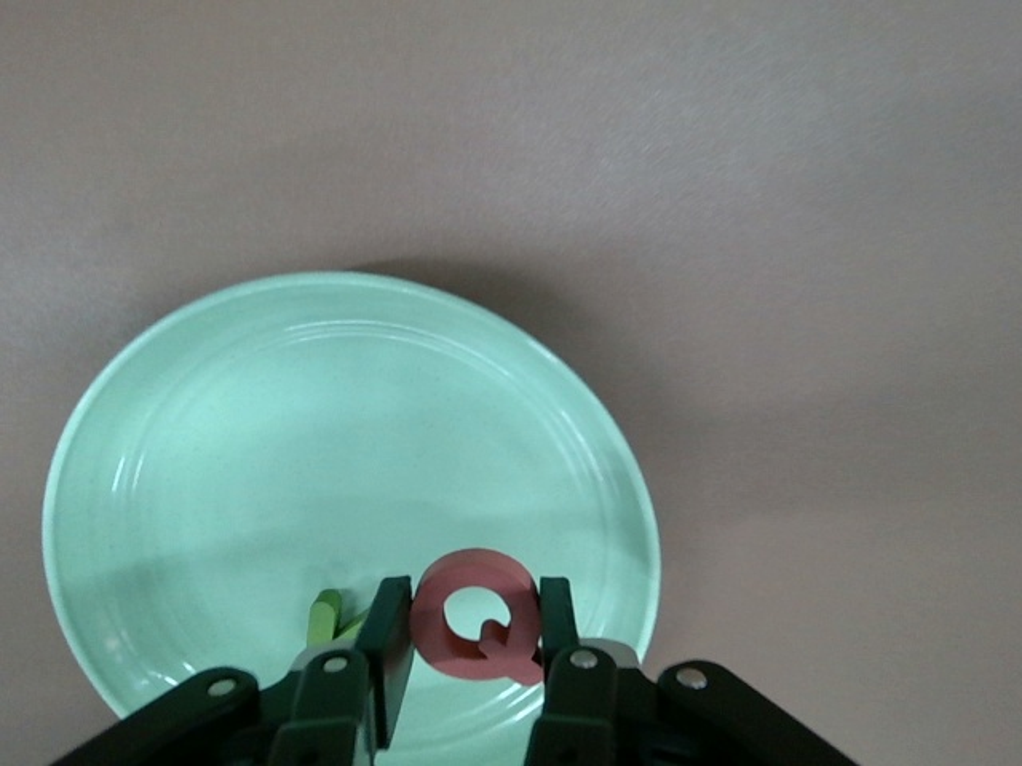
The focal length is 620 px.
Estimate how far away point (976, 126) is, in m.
0.186
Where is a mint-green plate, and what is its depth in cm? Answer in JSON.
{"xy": [307, 434], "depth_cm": 21.1}
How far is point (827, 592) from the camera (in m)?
0.226
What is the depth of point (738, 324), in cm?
20.2
